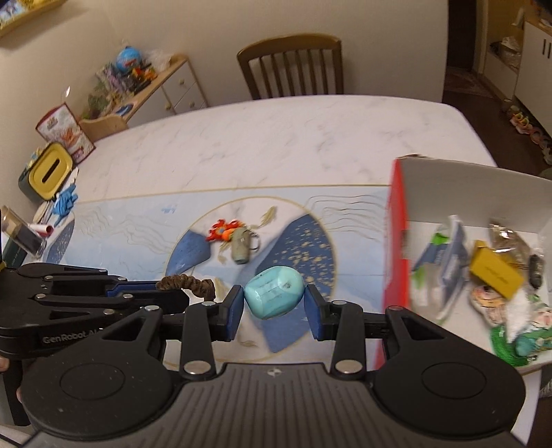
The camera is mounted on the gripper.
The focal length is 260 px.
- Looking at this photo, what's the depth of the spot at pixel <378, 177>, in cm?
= 37.6
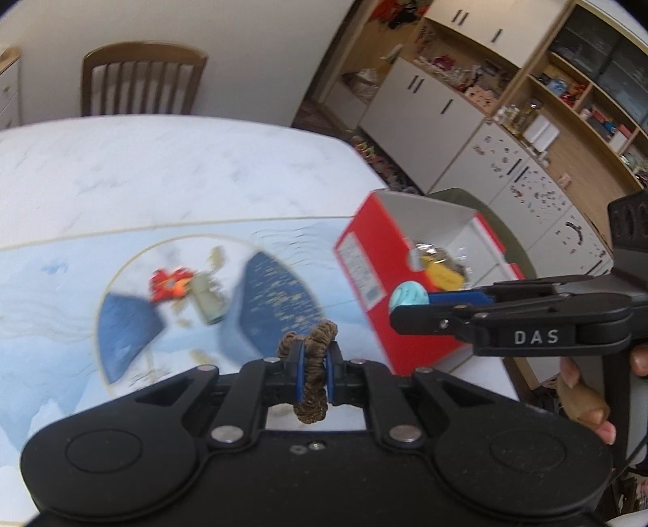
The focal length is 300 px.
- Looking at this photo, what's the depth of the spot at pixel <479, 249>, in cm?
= 50.5
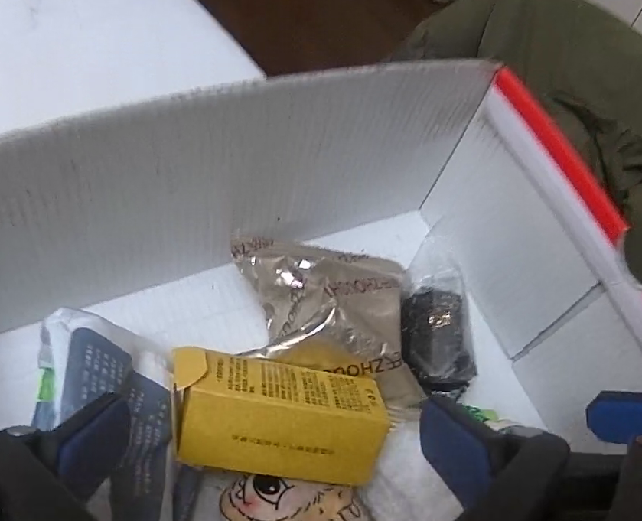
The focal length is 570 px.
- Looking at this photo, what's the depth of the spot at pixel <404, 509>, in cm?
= 19.9
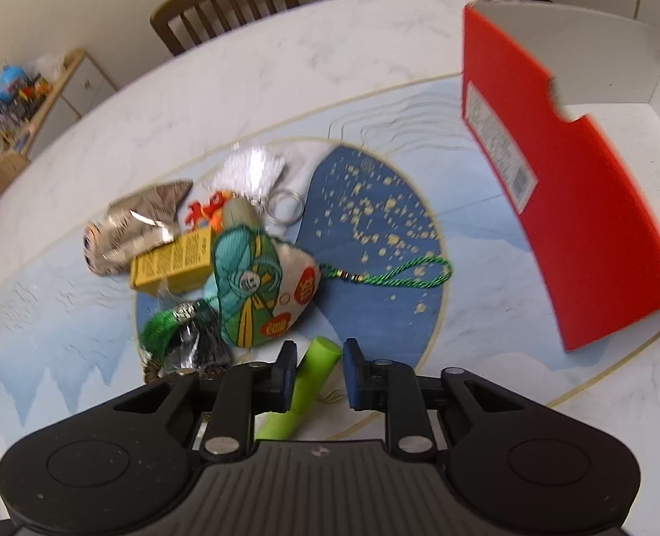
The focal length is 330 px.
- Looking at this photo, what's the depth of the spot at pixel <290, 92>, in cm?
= 30.8
